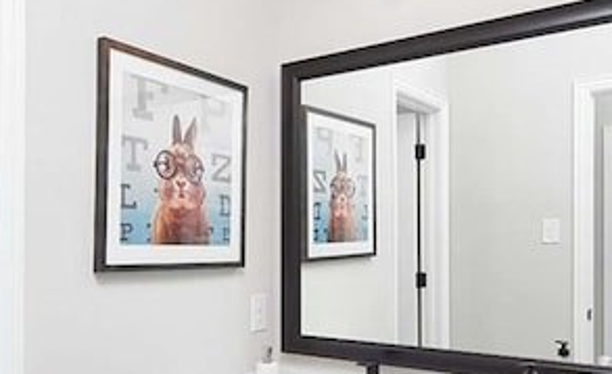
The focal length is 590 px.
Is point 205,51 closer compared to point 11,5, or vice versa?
point 11,5

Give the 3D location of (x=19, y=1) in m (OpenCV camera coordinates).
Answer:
(-0.62, -0.39, 1.31)

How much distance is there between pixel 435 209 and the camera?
5.80ft

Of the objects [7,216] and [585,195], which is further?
[585,195]

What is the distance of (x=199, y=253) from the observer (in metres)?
1.69

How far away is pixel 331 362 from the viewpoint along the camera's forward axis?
1.87 m

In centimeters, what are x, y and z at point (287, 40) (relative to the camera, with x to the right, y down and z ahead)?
(-7, -48, 207)

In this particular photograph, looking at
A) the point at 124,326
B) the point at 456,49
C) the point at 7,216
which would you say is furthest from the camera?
the point at 456,49

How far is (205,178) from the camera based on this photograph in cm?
174

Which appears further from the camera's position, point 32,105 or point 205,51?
point 205,51

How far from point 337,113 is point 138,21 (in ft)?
2.25

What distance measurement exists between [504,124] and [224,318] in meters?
0.99

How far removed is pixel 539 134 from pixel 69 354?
1.32 meters

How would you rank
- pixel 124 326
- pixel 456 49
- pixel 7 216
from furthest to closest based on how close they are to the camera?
pixel 456 49
pixel 124 326
pixel 7 216

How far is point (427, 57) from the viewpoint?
1.81 metres

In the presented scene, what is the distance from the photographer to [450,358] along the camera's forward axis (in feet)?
5.36

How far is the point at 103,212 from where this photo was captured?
143 cm

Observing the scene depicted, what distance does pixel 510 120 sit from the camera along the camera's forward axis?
1684 millimetres

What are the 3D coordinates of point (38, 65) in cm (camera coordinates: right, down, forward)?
(-60, -27, 134)

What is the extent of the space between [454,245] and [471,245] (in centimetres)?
5

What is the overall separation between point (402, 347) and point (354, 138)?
2.23 ft

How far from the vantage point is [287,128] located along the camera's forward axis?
2019mm

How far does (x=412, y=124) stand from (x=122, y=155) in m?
0.86
